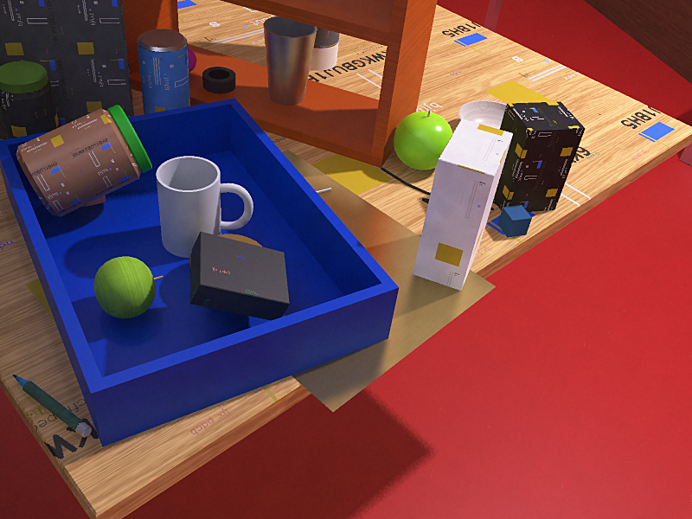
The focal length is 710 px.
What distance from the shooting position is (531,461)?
160.8 cm

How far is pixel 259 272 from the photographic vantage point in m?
0.704

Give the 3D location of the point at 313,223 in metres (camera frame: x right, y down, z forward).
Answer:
(-0.037, -0.041, 0.806)

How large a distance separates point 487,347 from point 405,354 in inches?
46.26

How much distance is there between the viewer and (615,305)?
203.5cm

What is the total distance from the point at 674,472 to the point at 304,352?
4.243ft

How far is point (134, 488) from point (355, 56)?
877 millimetres

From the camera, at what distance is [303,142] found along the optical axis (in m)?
1.018

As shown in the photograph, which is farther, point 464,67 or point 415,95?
point 464,67

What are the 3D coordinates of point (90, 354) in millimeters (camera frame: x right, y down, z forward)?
(-216, 80, 598)

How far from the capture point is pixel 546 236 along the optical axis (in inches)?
37.35

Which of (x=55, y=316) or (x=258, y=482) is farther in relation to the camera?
(x=258, y=482)

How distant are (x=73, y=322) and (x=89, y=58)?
426mm

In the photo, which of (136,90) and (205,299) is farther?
(136,90)

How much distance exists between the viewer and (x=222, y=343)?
2.041 feet

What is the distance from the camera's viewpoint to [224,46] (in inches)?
48.23

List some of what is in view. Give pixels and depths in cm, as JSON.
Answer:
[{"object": "can", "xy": [163, 70], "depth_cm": 94.9}, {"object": "box", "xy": [460, 202], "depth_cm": 74.5}, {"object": "mug", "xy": [194, 205], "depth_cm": 76.0}]

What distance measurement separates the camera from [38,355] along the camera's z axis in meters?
0.686
